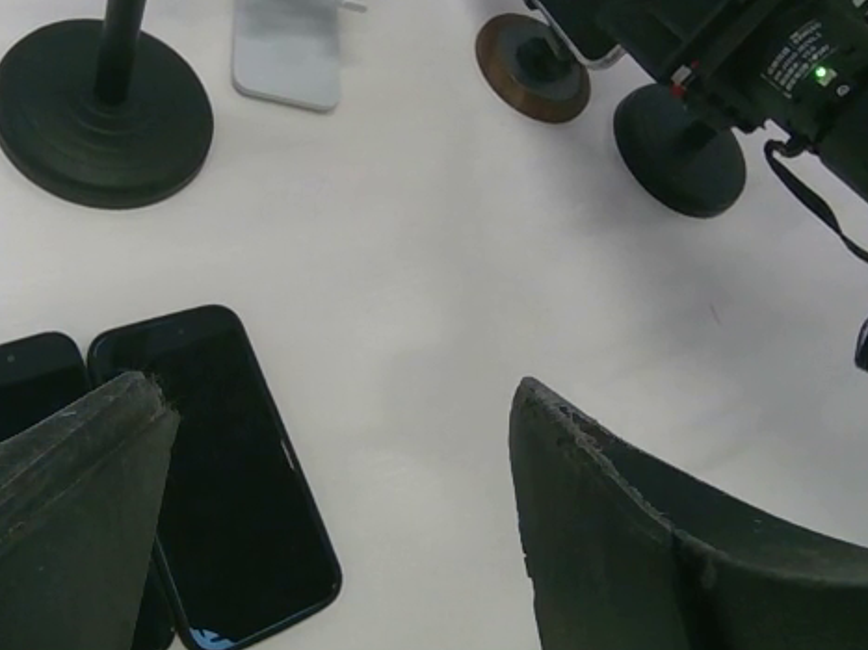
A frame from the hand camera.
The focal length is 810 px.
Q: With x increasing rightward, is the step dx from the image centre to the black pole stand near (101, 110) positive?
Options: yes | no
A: no
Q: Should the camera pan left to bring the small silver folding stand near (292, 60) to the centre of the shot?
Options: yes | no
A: yes
